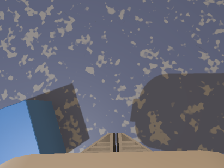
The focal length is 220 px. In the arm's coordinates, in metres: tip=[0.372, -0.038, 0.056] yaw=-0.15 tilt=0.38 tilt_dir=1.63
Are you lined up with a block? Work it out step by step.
Block: pixel (11, 136)
Spot straight below the gripper: (121, 127)
Gap right in the picture ≈ -0.075 m
Gap up in the picture ≈ 0.001 m
Picture right, in the arm's axes = (cos(yaw), sin(yaw)) = (cos(-0.15), sin(-0.15)) = (0.989, -0.149)
Picture up, in the arm's axes = (-sin(yaw), cos(yaw)) = (0.149, 0.989)
Move = gap right × picture right + gap up × picture up = -0.075 × (0.989, -0.149) + 0.001 × (0.149, 0.989) = (-0.074, 0.012) m
New position = tip + move = (0.372, -0.038) + (-0.074, 0.012) = (0.298, -0.026) m
Distance to move = √((-0.074)² + 0.012²) = 0.075 m
Lined up (within 0.02 m)? 0.075 ≥ 0.02, so no
